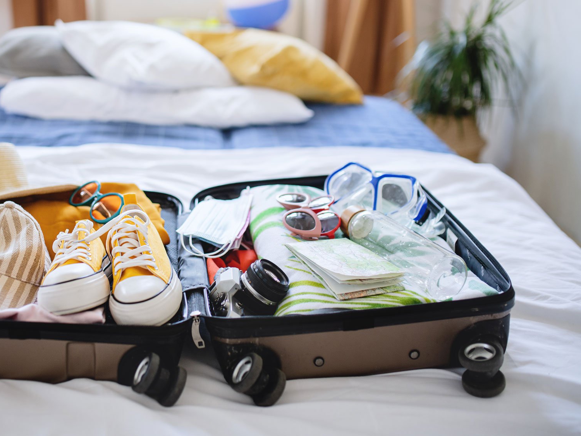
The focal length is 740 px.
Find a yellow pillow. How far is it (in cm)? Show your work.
Location: (280, 64)
Edges: (187, 32), (362, 94)
Size in the image = √((362 − 187)² + (94 − 32)²) = 186 px
True size ≈ 46.3 cm
Depth = focal length × true size ÷ size in the image = 740 × 46.3 ÷ 186 = 184.2 cm
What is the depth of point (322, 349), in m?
0.88
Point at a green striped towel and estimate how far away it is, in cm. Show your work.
Location: (305, 280)
Edges: (249, 229), (491, 294)
Size in the image = √((491 − 249)² + (294 − 229)²) = 251 px
True size ≈ 32.3 cm
Depth = focal length × true size ÷ size in the image = 740 × 32.3 ÷ 251 = 95.2 cm
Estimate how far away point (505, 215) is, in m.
1.24
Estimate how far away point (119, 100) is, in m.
1.74
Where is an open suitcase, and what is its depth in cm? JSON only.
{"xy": [164, 343], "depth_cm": 85.3}
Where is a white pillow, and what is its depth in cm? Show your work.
Location: (148, 104)
Edges: (0, 97), (311, 111)
Size in the image = √((311 − 0)² + (111 − 97)²) = 311 px
True size ≈ 73.5 cm
Depth = focal length × true size ÷ size in the image = 740 × 73.5 ÷ 311 = 174.9 cm
